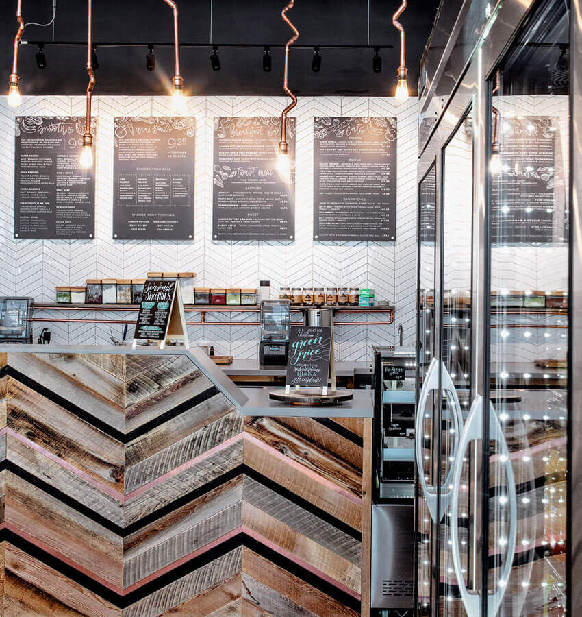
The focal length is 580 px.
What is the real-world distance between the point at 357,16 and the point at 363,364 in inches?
113

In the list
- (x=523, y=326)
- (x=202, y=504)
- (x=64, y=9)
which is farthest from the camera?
(x=64, y=9)

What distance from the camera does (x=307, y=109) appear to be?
5.25 m

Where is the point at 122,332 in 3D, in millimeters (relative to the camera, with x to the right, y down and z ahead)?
(-1533, 221, 5270)

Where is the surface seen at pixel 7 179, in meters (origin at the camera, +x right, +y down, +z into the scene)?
(-2.59, -1.18, 5.29)

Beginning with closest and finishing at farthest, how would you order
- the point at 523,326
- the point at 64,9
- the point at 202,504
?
the point at 523,326, the point at 202,504, the point at 64,9

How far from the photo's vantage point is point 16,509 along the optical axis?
8.22ft

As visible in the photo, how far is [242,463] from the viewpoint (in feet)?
8.02

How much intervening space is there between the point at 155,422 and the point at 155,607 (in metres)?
0.77

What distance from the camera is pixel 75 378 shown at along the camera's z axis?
98.7 inches

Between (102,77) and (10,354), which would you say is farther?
(102,77)

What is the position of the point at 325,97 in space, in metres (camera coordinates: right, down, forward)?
(0.31, -1.90, 5.24)

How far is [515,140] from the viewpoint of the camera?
3.10 feet

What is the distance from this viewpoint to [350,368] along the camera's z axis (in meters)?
4.74

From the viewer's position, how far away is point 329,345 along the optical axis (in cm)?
266

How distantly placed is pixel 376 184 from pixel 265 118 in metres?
1.16

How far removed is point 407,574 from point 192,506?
3.15 feet

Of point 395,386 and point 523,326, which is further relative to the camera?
point 395,386

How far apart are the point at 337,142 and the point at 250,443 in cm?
350

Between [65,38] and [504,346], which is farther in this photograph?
[65,38]

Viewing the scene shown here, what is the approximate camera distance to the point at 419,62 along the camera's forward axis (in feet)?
15.2

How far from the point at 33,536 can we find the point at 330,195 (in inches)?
145

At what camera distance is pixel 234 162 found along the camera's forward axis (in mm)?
5242
